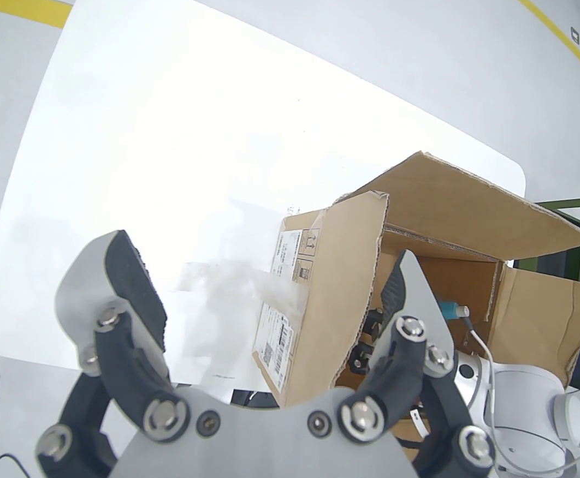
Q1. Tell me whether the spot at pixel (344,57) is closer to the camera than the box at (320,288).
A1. No.

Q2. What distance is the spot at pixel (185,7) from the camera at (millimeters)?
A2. Approx. 384 mm.

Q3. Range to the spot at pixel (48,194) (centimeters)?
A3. Approx. 32.2 cm.

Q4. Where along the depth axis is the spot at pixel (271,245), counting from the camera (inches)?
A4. Approx. 17.4 in.

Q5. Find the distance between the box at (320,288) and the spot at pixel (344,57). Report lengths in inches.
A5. Approx. 52.3 in.

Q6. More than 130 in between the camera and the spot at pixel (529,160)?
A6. No.

